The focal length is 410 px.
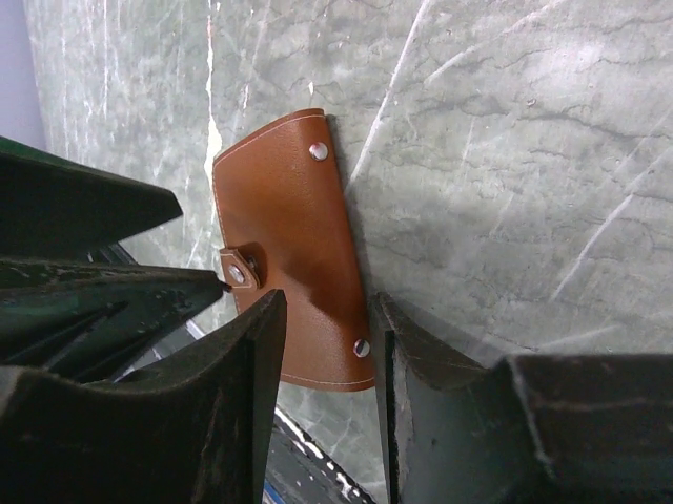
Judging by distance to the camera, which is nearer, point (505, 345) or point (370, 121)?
point (505, 345)

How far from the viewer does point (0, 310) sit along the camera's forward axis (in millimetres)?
103

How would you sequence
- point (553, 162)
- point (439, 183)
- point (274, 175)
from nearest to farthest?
point (553, 162)
point (439, 183)
point (274, 175)

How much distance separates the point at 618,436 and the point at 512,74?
97mm

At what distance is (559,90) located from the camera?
9.7 centimetres

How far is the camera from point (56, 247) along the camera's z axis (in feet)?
0.54

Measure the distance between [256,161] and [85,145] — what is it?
357 millimetres

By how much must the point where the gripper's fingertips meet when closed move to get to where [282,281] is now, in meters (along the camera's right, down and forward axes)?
(-0.022, -0.003, 0.019)

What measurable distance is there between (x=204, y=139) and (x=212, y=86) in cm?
3.0

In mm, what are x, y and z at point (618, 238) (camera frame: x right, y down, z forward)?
(63, -2, 94)

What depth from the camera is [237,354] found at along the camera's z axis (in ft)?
0.30

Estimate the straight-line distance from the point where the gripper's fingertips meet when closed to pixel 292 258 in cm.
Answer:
2.4

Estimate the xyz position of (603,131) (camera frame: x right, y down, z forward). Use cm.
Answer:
(5.8, -2.6, 9.2)

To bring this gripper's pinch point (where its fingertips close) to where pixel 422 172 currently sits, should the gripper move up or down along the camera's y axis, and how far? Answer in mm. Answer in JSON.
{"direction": "up", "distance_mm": 41}

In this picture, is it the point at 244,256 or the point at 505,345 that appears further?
the point at 244,256

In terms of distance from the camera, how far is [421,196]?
0.432ft

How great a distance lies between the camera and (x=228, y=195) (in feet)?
0.62

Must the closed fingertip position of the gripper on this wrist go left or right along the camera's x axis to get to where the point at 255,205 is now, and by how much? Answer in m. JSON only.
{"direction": "left", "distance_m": 0.034}

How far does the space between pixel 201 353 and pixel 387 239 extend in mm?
76

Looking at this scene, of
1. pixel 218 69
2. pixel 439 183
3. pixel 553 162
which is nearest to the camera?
pixel 553 162

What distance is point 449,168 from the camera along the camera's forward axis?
0.12 metres

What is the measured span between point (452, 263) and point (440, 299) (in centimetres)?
1.4

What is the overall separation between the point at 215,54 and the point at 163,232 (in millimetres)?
148

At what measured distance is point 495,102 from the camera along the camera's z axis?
0.11 meters

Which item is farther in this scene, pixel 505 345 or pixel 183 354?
pixel 505 345

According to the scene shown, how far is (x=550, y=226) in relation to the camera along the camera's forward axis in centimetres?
10.4

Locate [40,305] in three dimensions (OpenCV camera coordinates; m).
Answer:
(-0.081, 0.015, 0.109)
